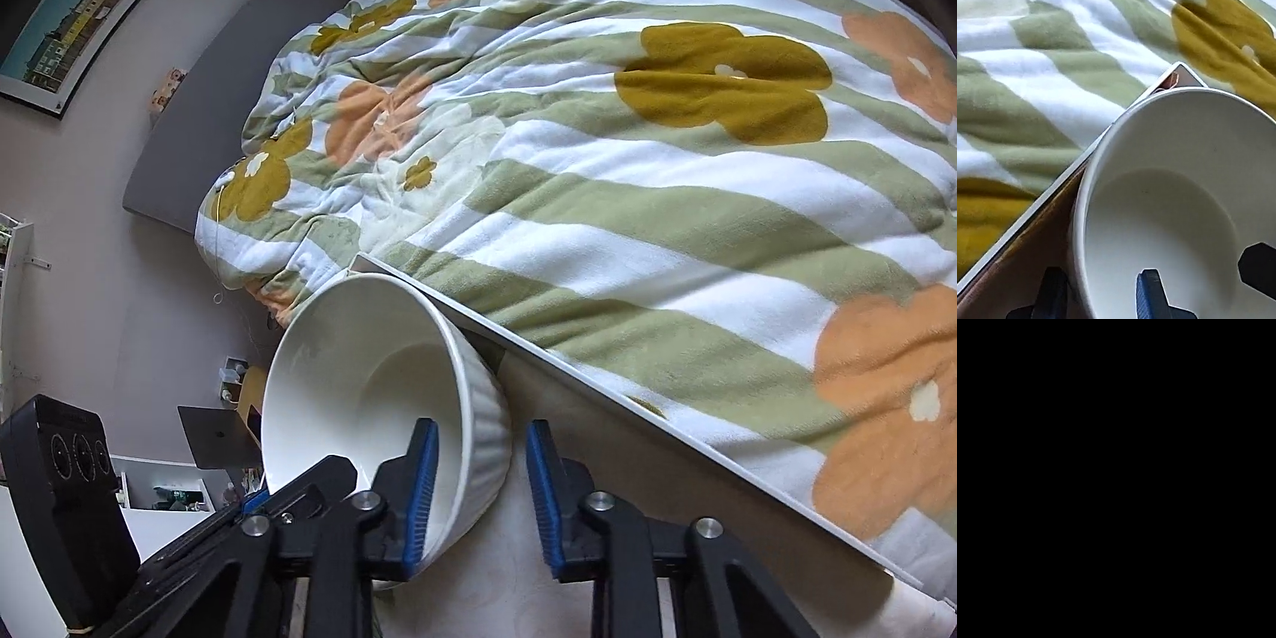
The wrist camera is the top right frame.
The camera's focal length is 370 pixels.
Q1. how far away is the point at (1179, 191) from the camera in this shot
Tell me briefly.
A1. Estimated at 0.155 meters.

Q2. how far away is the white ribbed bowl seen at (1198, 227) from the camera in this shot
Tell me briefly.
A2. Estimated at 0.156 meters.

Q3. how far away is the point at (1098, 206) from the camera in this shot
Tell me briefly.
A3. Estimated at 0.138 meters.

Q4. how far away is the point at (1236, 257) from the camera in this shot
Tell me briefly.
A4. Estimated at 0.157 meters.

Q5. how far away is the point at (967, 231) from the camera in this shot
Tell me briefly.
A5. Estimated at 0.306 meters.

Q6. how far away is the point at (1269, 45) from the camera in this shot
Tell me briefly.
A6. Estimated at 0.552 meters.

Q7. Say which is more distant from the camera: the point at (990, 99) or the point at (1115, 92). Tell me briefly.
A7. Probably the point at (1115, 92).

Q8. The white ribbed bowl seen at (1198, 227) to the point at (1236, 257), how far? Tell me briefly.
A8. Just about 0.024 meters.

